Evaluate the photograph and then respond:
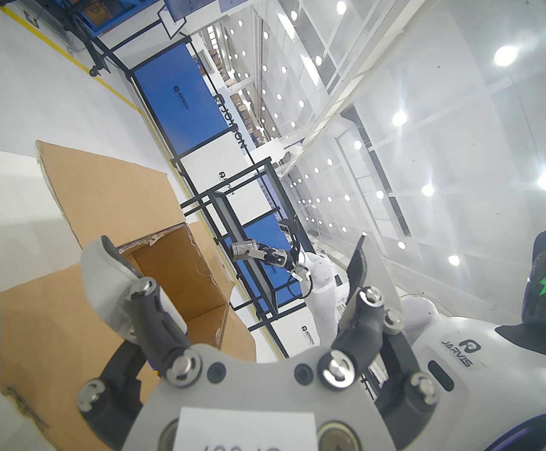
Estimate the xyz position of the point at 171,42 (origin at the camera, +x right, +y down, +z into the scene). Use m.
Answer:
(-1.315, -2.733, 2.817)

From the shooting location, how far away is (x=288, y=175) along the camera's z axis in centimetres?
688.4

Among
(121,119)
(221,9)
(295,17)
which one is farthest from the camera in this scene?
(295,17)

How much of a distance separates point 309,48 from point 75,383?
20.386 feet

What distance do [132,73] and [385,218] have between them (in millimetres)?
6452

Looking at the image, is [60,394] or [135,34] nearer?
[60,394]

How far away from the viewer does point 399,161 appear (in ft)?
15.244

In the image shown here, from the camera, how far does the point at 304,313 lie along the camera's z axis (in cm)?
321.8

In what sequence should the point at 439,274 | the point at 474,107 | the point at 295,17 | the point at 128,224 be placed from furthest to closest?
the point at 439,274, the point at 295,17, the point at 474,107, the point at 128,224

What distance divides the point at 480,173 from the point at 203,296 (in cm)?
547.2

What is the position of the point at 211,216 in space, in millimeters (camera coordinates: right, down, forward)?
(-802, -210, 3332)

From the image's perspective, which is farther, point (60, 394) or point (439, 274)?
point (439, 274)

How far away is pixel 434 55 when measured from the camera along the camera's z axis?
131.27 inches

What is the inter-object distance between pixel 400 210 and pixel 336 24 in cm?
436.0

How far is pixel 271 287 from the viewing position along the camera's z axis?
137.3 centimetres

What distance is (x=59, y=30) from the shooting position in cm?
165.8

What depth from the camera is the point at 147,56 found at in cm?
288.8

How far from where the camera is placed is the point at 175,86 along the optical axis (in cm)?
297.6

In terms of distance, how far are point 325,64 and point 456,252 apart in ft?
17.259

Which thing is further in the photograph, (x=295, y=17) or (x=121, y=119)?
(x=295, y=17)

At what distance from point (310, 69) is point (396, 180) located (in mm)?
3355

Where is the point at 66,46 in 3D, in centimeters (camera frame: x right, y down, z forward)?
(-185.3, -173.8, 169.7)

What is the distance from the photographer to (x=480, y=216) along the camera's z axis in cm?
384.0
